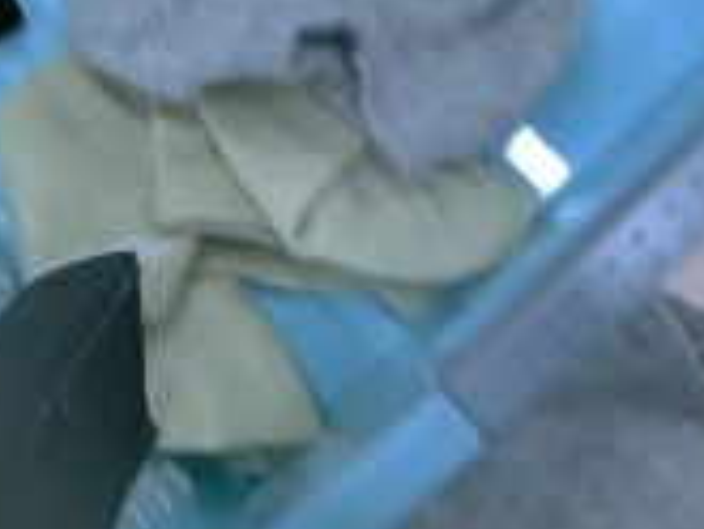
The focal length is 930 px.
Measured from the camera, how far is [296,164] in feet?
0.662

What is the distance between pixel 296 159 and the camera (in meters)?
0.203

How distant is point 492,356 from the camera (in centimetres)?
13.8

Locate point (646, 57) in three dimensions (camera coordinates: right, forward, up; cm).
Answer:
(7.0, 22.0, 4.9)

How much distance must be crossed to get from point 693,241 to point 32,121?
0.156 metres

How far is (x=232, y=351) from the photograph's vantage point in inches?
8.06

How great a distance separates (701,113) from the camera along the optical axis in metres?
0.162

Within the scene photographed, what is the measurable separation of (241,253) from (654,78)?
10.6cm

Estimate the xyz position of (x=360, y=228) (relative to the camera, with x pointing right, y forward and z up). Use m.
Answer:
(0.002, 0.203, 0.008)

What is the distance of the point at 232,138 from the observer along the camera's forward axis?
0.207 metres

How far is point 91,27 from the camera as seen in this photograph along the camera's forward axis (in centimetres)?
20.3

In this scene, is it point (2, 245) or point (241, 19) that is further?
point (2, 245)

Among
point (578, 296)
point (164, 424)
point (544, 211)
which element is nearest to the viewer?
point (578, 296)

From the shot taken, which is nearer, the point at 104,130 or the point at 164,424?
the point at 164,424

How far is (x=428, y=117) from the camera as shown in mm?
196

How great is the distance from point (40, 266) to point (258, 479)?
0.213ft

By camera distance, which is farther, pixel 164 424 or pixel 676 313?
pixel 676 313

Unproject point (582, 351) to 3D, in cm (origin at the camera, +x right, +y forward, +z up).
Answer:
(3.4, 13.8, -1.3)

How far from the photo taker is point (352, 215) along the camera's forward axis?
20.3 cm

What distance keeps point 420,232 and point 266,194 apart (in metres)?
0.035

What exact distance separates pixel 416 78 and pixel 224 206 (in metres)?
0.051

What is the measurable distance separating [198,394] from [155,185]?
0.048 metres

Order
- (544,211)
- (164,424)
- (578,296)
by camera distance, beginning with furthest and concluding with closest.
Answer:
(544,211), (164,424), (578,296)
